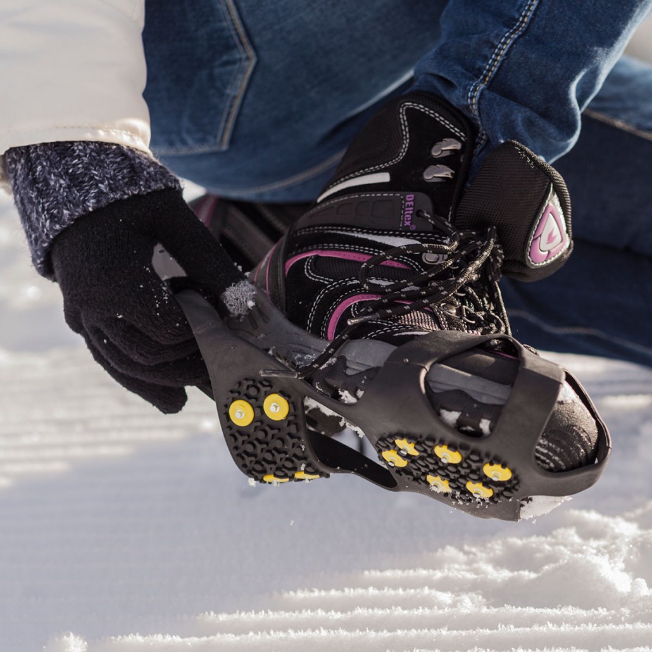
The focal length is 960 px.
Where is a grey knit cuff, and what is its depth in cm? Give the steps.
Position in the image: (75, 185)
Endpoints: (16, 203), (157, 161)
Size in pixels = sqrt((157 - 16)**2 + (203 - 161)**2) = 147 px
Real size ~ 8.5 cm
Depth = focal length * real size / size in pixels = 960 * 8.5 / 147 = 55.5 cm
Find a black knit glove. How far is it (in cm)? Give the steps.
Position in the image: (139, 294)
Endpoints: (122, 199), (163, 411)
Size in pixels = sqrt((163 - 122)**2 + (411 - 199)**2) = 216 px
Real size ~ 12.5 cm
Depth = focal length * real size / size in pixels = 960 * 12.5 / 216 = 55.6 cm
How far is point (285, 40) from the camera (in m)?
0.681
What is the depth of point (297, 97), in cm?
71.9
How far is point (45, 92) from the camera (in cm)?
54.8
